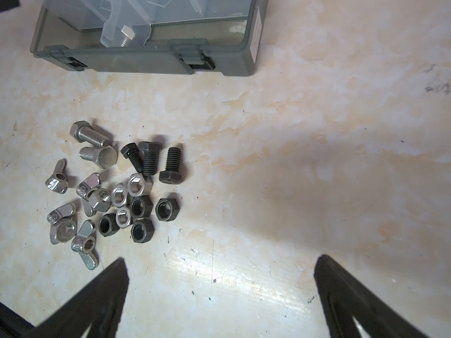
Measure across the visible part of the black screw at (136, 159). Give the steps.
True size: about 3.1 cm
Opposite edges: (126, 145), (143, 168)
Apparent size = sqrt((143 - 126)^2 + (168 - 145)^2) = 29 px
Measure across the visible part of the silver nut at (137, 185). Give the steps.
True size: about 2.7 cm
Opposite edges: (127, 181), (150, 190)
Apparent size = sqrt((150 - 127)^2 + (190 - 181)^2) = 25 px
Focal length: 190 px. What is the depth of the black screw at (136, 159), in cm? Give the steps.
Distance from the camera = focal length * true size / apparent size = 190 * 3.1 / 29 = 20.3 cm
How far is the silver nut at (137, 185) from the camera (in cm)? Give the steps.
Distance from the camera = focal length * true size / apparent size = 190 * 2.7 / 25 = 20.5 cm
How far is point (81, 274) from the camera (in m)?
0.24
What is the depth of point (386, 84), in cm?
15.2
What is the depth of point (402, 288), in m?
0.13
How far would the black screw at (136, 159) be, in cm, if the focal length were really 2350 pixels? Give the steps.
Distance from the camera = focal length * true size / apparent size = 2350 * 3.1 / 29 = 251.2 cm
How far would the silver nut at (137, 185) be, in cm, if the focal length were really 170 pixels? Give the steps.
Distance from the camera = focal length * true size / apparent size = 170 * 2.7 / 25 = 18.4 cm
